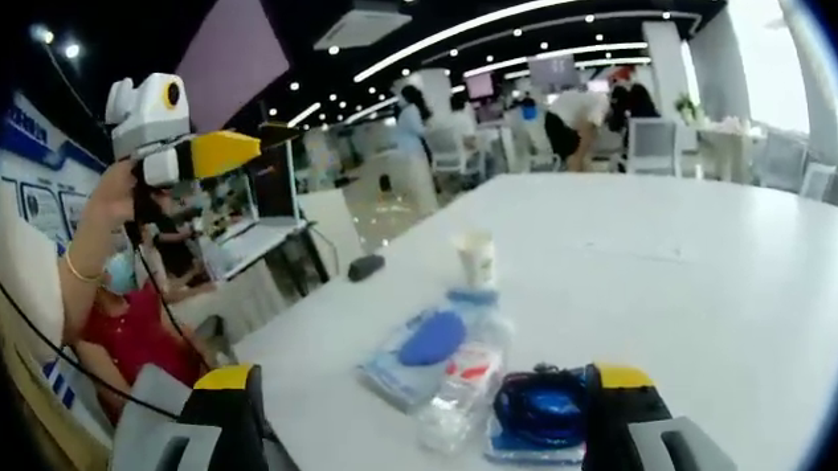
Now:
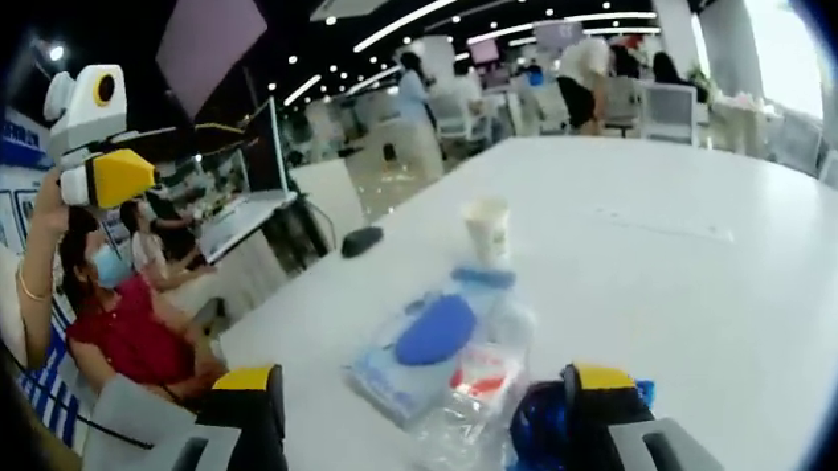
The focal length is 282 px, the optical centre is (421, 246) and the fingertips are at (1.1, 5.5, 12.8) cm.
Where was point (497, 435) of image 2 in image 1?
[483, 411]
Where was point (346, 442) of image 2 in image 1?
[358, 427]
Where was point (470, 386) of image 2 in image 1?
[461, 374]
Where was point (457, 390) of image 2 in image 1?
[450, 378]
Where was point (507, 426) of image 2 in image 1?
[491, 403]
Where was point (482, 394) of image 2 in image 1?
[470, 379]
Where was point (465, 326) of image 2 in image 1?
[457, 335]
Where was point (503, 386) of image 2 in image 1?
[488, 373]
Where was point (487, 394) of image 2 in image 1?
[475, 379]
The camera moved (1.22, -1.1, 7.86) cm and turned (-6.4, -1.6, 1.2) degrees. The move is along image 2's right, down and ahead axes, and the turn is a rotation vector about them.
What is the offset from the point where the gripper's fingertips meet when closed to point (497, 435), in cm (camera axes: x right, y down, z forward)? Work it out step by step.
Match in image 1: (483, 411)
Lens distortion: too large to triangulate
Estimated depth ≈ 18.8 cm
Right of the camera ≈ 6.2 cm
Down from the camera ≈ 15.7 cm
From the fingertips = (right, down, depth) - fingertips = (6.2, 15.7, 18.8) - (1.1, 5.5, 12.8) = (5.1, 10.2, 6.0) cm
Between the fingers? no
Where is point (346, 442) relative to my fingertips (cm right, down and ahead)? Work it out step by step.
Match in image 1: (358, 427)
Lens distortion: too large to triangulate
Estimated depth ≈ 22.2 cm
Right of the camera ≈ -7.5 cm
Down from the camera ≈ 19.5 cm
From the fingertips = (right, down, depth) - fingertips = (-7.5, 19.5, 22.2) - (1.1, 5.5, 12.8) = (-8.6, 14.0, 9.4) cm
Between the fingers? no
